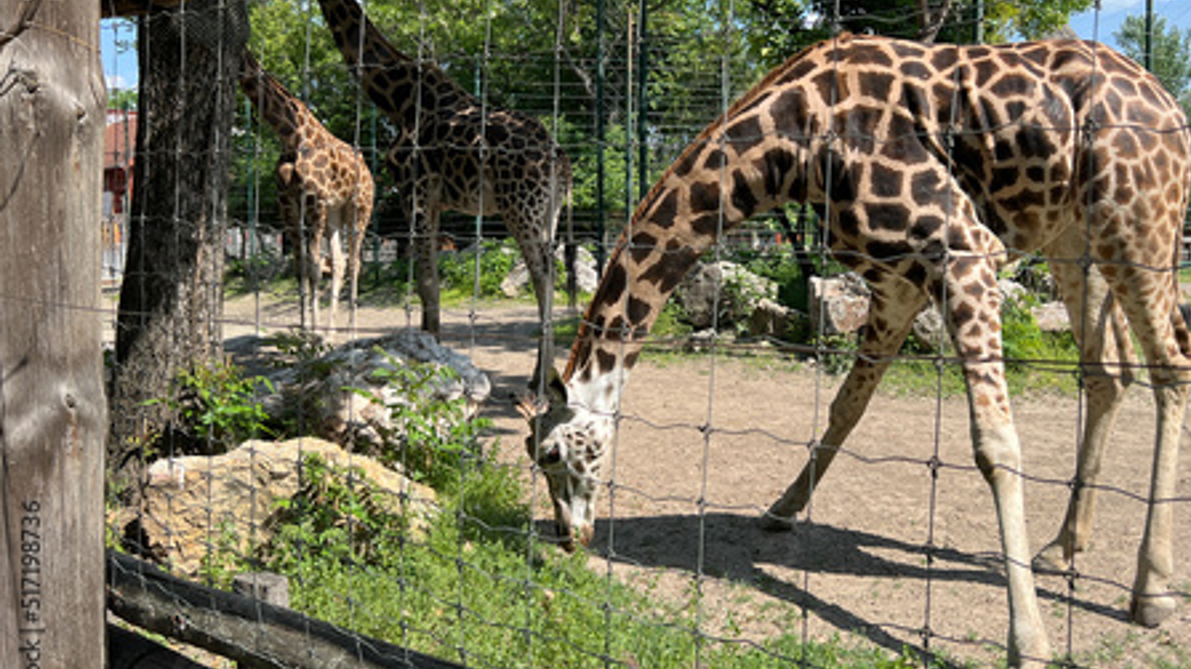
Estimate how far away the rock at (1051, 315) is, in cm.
1010.2
